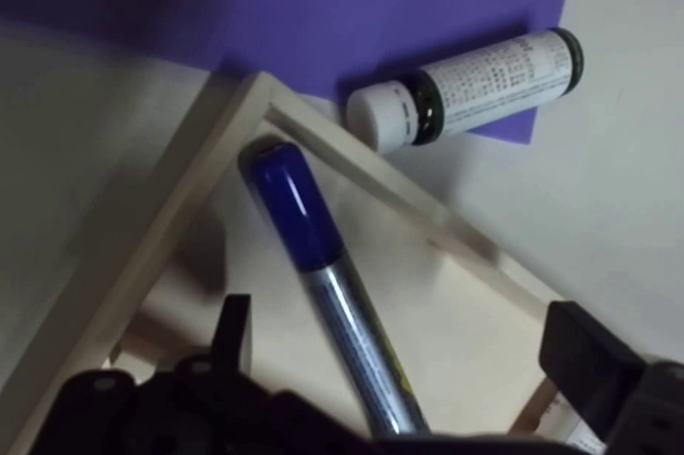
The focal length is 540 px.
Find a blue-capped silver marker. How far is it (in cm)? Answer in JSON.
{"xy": [335, 289], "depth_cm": 17.6}
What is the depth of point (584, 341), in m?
0.138
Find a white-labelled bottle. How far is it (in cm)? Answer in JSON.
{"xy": [489, 83], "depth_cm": 17.0}
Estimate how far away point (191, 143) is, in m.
0.170
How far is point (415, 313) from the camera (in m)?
0.207
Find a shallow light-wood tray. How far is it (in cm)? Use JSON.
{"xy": [340, 153], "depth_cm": 17.4}
